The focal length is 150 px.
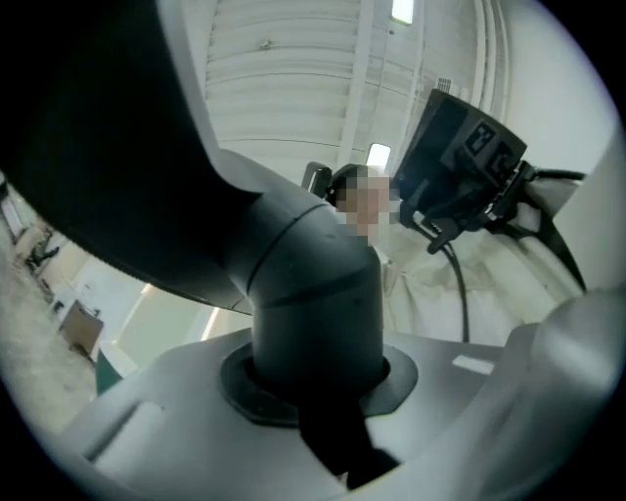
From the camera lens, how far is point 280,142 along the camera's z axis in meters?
1.359

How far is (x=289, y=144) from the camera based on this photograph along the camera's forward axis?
1370mm

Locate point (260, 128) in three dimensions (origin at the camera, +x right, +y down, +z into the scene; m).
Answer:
(-0.532, -1.258, 1.266)

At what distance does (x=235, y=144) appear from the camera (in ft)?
4.492

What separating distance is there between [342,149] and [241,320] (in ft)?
8.449

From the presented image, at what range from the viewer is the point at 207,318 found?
5.982 feet

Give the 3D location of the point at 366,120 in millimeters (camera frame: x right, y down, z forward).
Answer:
(548, -1259, 1147)

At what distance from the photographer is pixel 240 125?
1.236 meters

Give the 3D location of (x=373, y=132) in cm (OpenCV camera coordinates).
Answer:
(63.1, -117.1, 121.2)

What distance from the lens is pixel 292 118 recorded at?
1.200 metres

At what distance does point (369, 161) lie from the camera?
45.71 inches

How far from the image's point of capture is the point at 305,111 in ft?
3.754

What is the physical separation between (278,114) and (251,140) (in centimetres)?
39.6

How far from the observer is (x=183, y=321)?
5.598ft
